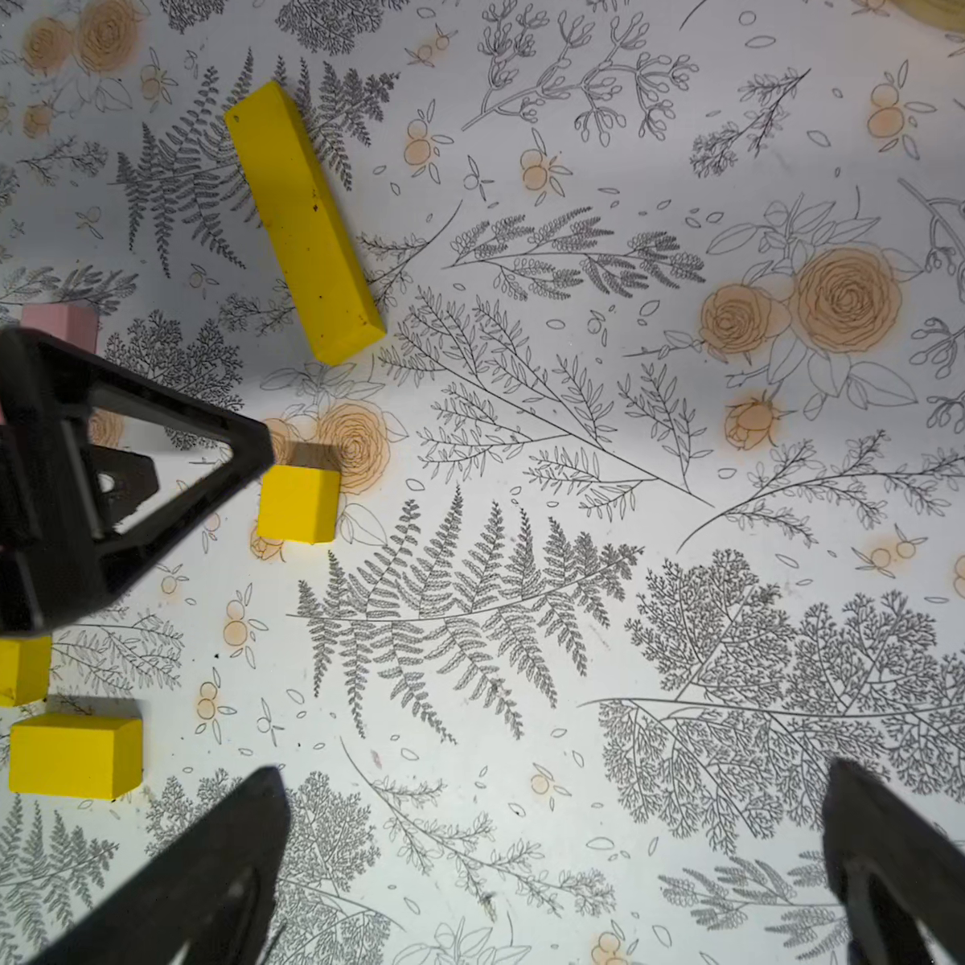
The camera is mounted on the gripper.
Tell me how far into the scene the small yellow block located at (73, 755) sits, measured from the camera. Use cm. Digits only.
26

my fingertips and the laid yellow block located at (298, 500), less than 40cm apart?
Yes

Is the small yellow block located at (73, 755) on the left or right of the gripper as seen in the photo?
left

